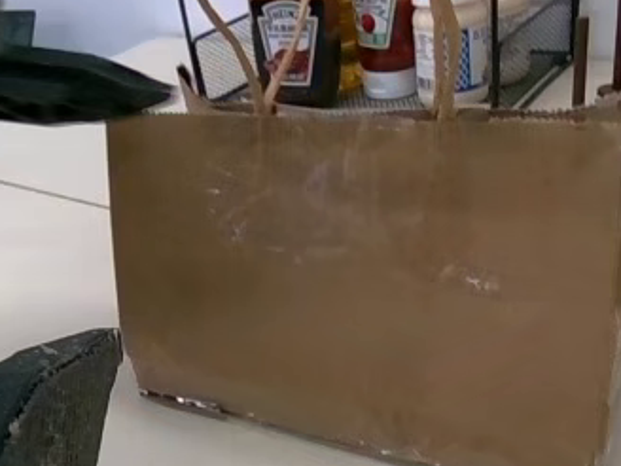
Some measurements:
Which one is less deep in the scene, pixel (139, 137) or pixel (604, 425)? Pixel (604, 425).
Camera-to-pixel (440, 184) range? Answer in centimeters. 24.7cm.
Of pixel (230, 311) and pixel (485, 175), which sits deeper in the scene? Pixel (230, 311).
